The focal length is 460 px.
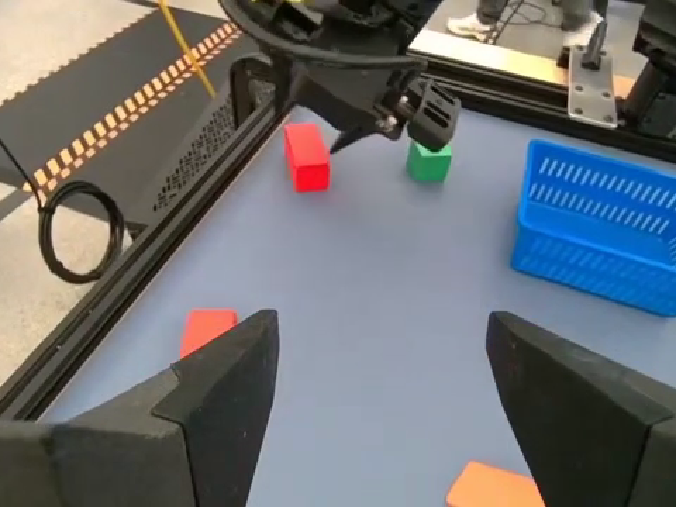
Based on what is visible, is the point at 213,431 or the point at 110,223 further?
the point at 110,223

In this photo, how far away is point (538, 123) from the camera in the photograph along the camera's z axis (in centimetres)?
49.8

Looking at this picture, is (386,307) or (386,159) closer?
(386,307)

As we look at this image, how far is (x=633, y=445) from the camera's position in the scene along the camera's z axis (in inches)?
2.36

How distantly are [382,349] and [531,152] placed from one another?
0.652 ft

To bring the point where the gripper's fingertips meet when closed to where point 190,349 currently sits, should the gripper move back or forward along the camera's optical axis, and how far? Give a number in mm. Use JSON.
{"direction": "forward", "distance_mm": 178}

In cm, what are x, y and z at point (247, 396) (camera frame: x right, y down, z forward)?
(-1.7, 2.6, 8.3)

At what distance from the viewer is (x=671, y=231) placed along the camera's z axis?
383mm

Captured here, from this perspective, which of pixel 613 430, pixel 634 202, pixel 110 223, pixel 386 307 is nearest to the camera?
pixel 613 430

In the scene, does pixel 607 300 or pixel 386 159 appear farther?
pixel 386 159

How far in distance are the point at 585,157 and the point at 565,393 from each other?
0.36m

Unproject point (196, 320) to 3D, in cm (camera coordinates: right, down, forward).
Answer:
(-9.3, 4.4, 30.0)

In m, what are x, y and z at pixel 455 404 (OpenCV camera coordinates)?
(0.076, 0.097, 0.291)

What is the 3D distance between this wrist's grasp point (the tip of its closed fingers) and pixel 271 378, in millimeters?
29

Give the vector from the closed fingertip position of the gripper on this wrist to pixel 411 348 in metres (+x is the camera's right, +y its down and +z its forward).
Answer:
(0.040, 0.046, 0.206)

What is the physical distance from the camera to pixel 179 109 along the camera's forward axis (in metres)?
1.96

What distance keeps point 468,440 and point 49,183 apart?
176.3 centimetres

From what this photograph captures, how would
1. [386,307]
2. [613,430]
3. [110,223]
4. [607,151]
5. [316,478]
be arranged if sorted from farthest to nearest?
[110,223] → [607,151] → [386,307] → [316,478] → [613,430]

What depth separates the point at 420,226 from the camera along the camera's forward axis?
0.39 metres

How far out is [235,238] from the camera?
0.37 meters

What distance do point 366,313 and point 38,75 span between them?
7.780 feet

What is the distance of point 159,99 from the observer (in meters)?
1.99

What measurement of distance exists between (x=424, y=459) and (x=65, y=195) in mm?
1303

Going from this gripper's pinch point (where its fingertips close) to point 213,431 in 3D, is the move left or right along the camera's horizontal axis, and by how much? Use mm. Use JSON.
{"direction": "left", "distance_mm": 30}

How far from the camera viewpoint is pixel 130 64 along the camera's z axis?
2173 mm

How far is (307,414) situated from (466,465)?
3.91 inches

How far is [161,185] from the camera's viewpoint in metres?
0.82
